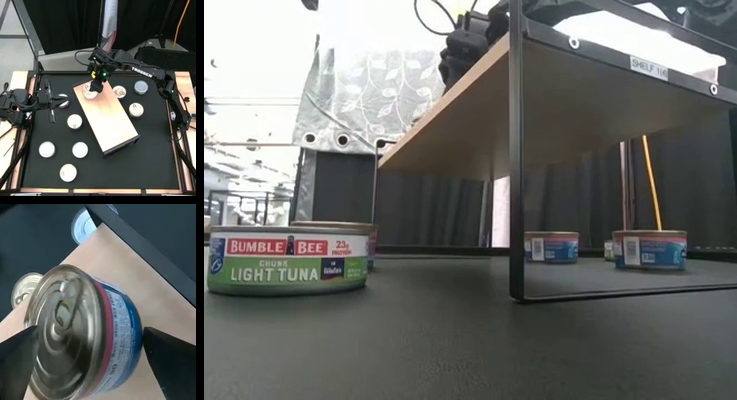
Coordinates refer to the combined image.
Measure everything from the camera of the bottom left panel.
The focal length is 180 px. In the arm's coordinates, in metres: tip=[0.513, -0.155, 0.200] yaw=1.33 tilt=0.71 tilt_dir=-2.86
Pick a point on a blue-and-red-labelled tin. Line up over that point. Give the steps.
Blue-and-red-labelled tin: pixel (83, 333)
Spot straight below the gripper: (92, 333)
Offset right in the image: about 0.002 m
Offset up in the image: about 0.000 m
Image right, in the arm's axes = (cos(yaw), sin(yaw)) = (cos(1.33), sin(1.33)) = (0.238, 0.971)
Image up, in the arm's axes = (-sin(yaw), cos(yaw)) = (-0.971, 0.238)
Move = offset right * image right + offset up * image up = 0.002 * (0.238, 0.971) + 0.000 * (-0.971, 0.238) = (0.000, 0.002) m
New position = tip + move = (0.513, -0.155) + (0.000, 0.002) = (0.513, -0.153) m
Length of the move = sqrt(0.000^2 + 0.002^2) = 0.002 m
Lined up already (within 0.02 m)? 0.002 < 0.02, so yes
